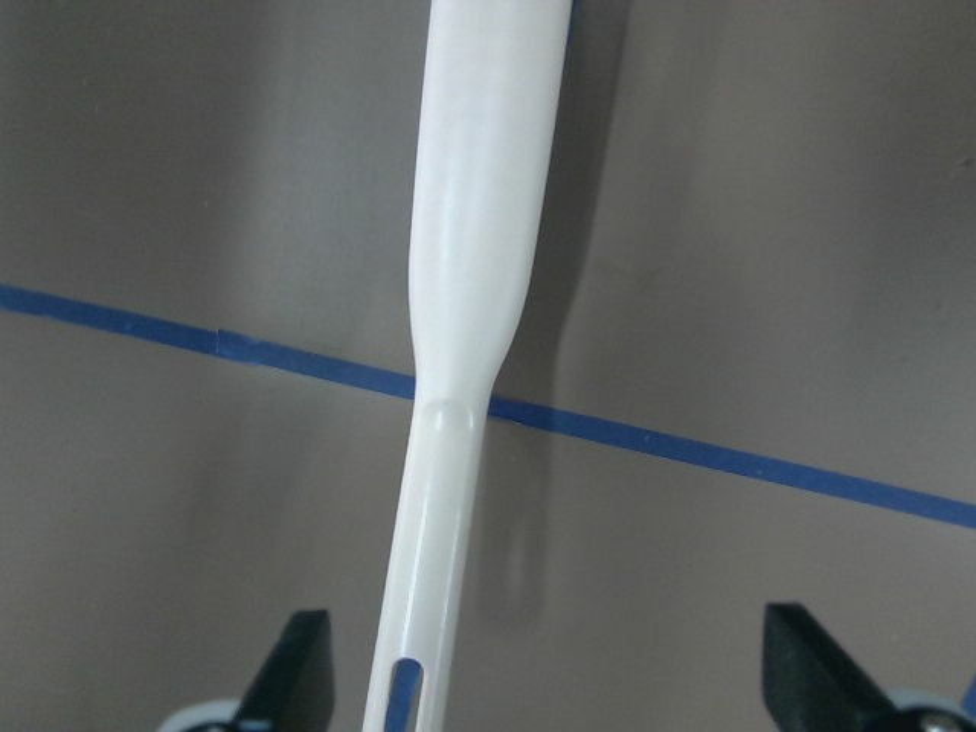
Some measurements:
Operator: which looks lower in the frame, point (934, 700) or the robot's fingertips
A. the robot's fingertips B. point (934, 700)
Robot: B. point (934, 700)
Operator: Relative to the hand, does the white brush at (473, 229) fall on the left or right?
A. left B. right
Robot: A. left
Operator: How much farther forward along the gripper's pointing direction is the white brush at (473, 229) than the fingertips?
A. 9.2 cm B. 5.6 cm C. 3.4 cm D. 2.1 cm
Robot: B. 5.6 cm
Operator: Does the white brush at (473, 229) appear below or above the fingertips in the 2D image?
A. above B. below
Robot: A. above
